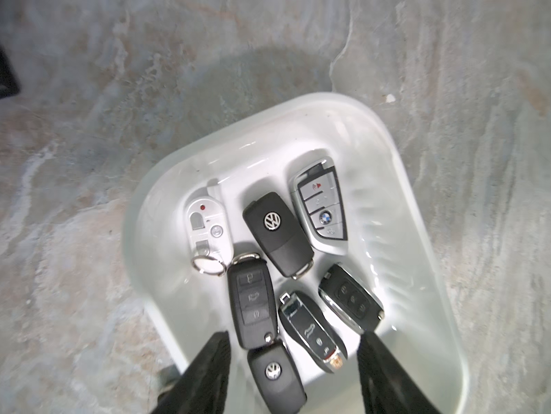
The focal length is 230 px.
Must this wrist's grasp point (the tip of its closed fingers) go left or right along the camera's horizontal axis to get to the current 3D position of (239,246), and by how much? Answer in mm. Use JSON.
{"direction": "left", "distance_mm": 35}

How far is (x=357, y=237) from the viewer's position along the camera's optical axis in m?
0.20

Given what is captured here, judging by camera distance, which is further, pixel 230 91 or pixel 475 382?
pixel 475 382

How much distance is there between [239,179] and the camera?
0.18 metres

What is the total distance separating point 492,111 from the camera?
20.5 centimetres

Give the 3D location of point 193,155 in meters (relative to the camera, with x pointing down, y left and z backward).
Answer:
(-0.024, 0.041, -0.120)

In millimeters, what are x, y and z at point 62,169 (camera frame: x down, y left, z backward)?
(-24, 143, -168)

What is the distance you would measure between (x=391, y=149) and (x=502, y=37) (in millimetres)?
194

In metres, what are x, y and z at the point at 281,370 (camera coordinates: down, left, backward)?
(0.120, -0.006, -0.180)

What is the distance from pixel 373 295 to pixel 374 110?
14.6 centimetres

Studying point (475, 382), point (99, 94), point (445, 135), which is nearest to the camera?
point (99, 94)

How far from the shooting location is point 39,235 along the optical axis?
170 millimetres

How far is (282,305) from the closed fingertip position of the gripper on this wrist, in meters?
0.09

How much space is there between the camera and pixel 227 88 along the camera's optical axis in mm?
177

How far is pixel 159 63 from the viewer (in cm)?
17.0

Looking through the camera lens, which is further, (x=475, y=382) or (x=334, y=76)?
(x=475, y=382)

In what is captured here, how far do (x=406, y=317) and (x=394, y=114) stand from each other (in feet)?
0.55

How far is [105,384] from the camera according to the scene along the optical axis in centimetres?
18.3

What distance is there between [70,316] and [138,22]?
7.80 inches

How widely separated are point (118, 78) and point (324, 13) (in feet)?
0.52

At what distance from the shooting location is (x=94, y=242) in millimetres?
174

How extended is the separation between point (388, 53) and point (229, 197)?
0.17 m

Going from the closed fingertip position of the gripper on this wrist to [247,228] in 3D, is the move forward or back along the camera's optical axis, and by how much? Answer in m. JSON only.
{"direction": "forward", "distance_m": 0.094}

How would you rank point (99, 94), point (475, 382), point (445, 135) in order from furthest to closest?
point (475, 382)
point (445, 135)
point (99, 94)

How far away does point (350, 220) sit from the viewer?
19.5 cm

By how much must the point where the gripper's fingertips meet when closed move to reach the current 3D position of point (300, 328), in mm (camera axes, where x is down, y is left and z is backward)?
(38, -13, -86)

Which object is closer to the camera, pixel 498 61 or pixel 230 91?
pixel 230 91
